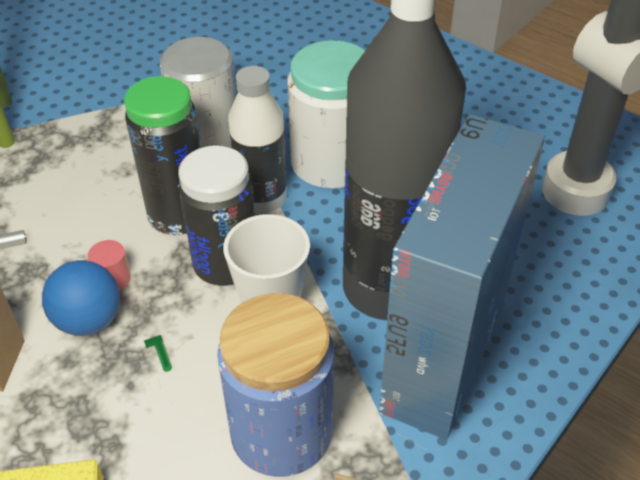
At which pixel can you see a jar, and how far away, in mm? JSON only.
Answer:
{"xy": [277, 383], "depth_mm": 567}

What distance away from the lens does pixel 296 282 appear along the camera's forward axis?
717 mm

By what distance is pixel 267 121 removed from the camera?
78.0 centimetres

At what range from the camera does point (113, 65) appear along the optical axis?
1031mm

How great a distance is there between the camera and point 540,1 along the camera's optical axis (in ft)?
7.90

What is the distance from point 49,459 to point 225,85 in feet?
1.30

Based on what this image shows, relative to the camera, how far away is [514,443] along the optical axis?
2.243 ft

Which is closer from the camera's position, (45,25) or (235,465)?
(235,465)

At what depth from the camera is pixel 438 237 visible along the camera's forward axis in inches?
21.94

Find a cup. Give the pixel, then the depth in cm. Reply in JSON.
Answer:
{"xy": [267, 256], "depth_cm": 76.6}

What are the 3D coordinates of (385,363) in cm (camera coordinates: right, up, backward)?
(5.0, -9.4, -64.7)

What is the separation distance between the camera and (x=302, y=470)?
65.8 centimetres

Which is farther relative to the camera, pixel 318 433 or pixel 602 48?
pixel 602 48

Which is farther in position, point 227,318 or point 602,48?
point 602,48

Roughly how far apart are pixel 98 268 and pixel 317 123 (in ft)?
0.81

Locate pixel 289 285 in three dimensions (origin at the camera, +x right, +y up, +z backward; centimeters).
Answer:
(-2.6, -3.8, -71.1)

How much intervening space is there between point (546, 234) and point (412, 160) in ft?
0.89

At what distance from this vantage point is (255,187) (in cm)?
83.3

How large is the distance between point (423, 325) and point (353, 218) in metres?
0.14
